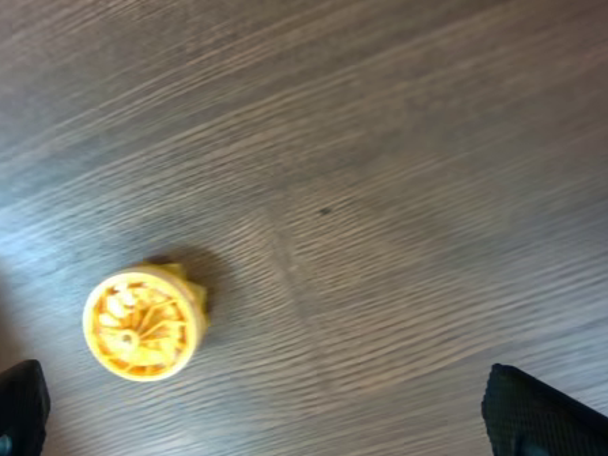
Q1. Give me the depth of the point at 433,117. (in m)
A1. 0.194 m.

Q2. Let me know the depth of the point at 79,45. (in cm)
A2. 19.1 cm.

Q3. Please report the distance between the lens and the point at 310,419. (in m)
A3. 0.218 m.

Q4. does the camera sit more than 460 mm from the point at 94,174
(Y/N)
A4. N.

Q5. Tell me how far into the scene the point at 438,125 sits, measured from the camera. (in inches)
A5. 7.6 in.

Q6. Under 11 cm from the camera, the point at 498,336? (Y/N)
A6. N.

